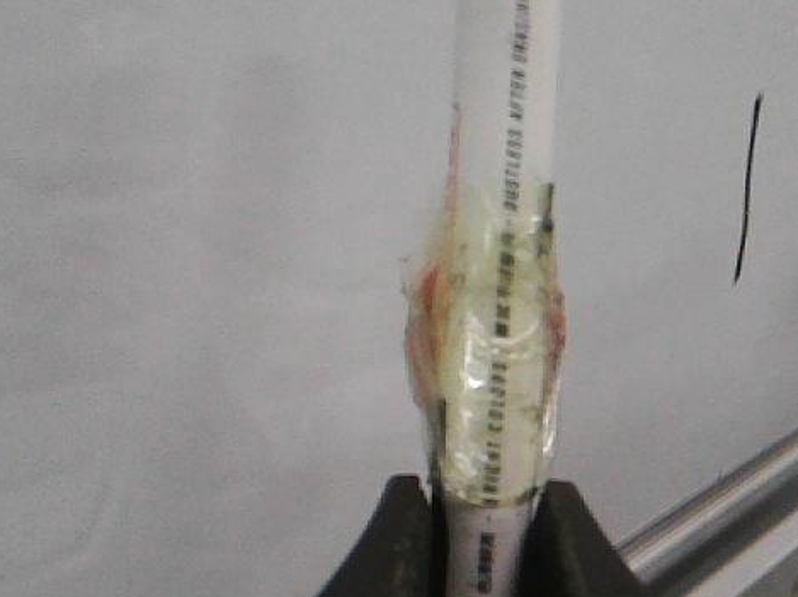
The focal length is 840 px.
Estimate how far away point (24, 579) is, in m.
0.14
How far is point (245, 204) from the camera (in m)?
0.15
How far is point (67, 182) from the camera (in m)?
0.13
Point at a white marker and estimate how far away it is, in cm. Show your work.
Location: (507, 133)
Edges: (405, 336), (564, 336)
Size in the image = 564 − 405 = 159 px
Actual size ≈ 2.2 cm
Distance from the camera = focal length × actual size / size in the image = 840 × 2.2 / 159 = 11.6 cm
